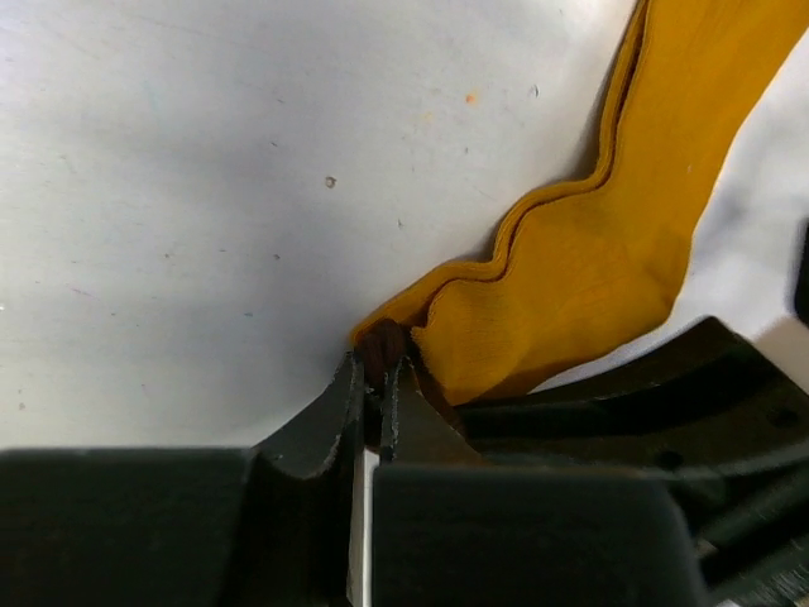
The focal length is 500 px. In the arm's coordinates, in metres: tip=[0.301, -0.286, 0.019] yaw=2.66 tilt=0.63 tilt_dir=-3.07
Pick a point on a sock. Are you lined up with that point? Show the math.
Sock: pixel (583, 275)
Going straight down, the gripper lands at: (367, 348)
Offset right in the image ≈ 0.082 m
Offset up in the image ≈ 0.008 m
Image right, in the arm's axes = (cos(yaw), sin(yaw)) = (cos(2.66), sin(2.66)) = (-0.886, 0.463)
Image up, in the arm's axes = (-sin(yaw), cos(yaw)) = (-0.463, -0.886)
Move = offset right × image right + offset up × image up = 0.082 × (-0.886, 0.463) + 0.008 × (-0.463, -0.886) = (-0.076, 0.031) m
Target = tip + move = (0.301, -0.286) + (-0.076, 0.031) = (0.225, -0.255) m
Length of the move = √((-0.076)² + 0.031²) = 0.082 m
Lined up (within 0.02 m)? 0.082 ≥ 0.02, so no
